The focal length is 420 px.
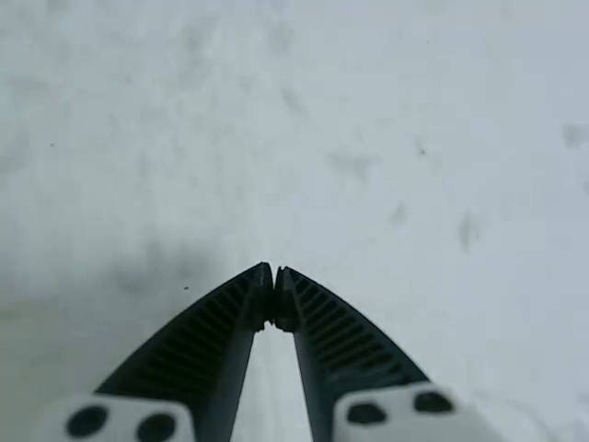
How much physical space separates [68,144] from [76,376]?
66 millimetres

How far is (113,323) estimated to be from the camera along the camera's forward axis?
12.1cm

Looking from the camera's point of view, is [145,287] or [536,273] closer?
[145,287]

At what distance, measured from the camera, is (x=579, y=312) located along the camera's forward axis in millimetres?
176

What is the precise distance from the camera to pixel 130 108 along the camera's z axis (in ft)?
0.43

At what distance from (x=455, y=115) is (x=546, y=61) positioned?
0.205ft

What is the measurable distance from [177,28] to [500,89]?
0.13 metres

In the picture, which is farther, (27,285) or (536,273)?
(536,273)

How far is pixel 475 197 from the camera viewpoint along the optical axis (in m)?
0.17

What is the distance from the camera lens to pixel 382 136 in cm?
15.8

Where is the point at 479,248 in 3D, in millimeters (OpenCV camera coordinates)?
(75, 13, 165)

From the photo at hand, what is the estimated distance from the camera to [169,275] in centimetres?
12.7

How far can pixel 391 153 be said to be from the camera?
15.9cm

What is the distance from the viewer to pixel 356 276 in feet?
0.48

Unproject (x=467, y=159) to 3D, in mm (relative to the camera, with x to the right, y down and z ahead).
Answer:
(72, -22, 169)

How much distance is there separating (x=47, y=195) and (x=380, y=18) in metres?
0.14

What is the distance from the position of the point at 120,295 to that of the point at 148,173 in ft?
0.12

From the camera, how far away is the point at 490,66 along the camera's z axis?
0.18 meters

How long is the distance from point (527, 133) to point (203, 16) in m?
0.14

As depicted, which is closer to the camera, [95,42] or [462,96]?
[95,42]

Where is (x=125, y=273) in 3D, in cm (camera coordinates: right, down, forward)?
(-4.8, 1.7, 12.4)
